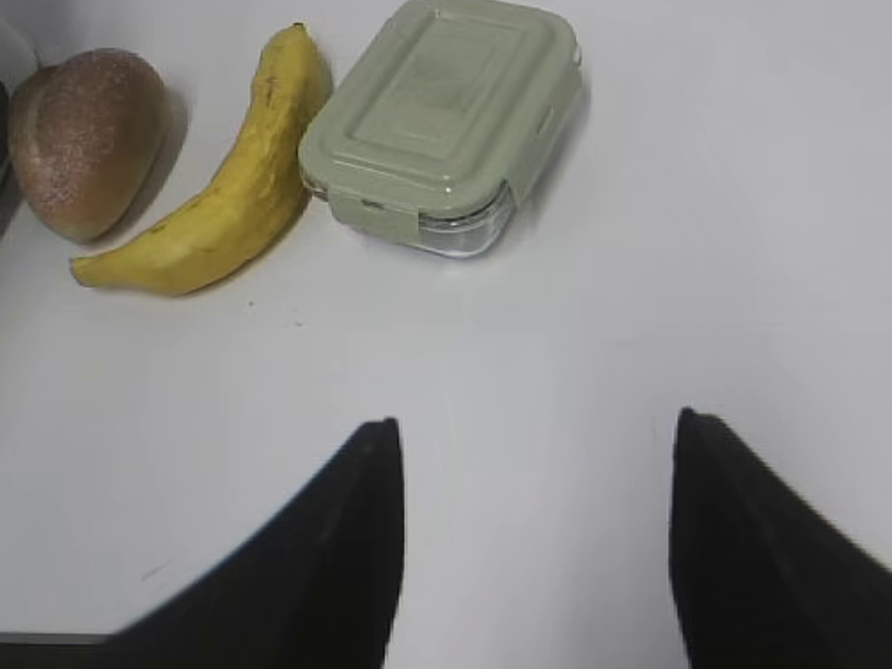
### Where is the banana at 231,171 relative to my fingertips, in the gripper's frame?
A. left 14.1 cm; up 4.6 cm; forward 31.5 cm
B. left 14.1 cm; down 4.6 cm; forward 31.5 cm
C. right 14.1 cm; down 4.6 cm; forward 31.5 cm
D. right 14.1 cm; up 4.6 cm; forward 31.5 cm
B

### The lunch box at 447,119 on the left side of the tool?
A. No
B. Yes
B

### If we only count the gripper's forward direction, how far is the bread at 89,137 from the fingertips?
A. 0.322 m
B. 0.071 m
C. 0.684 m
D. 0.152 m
A

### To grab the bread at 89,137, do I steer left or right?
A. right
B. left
B

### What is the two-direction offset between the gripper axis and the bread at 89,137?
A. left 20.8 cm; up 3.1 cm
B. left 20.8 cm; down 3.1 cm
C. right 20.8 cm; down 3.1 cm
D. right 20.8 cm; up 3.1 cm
B

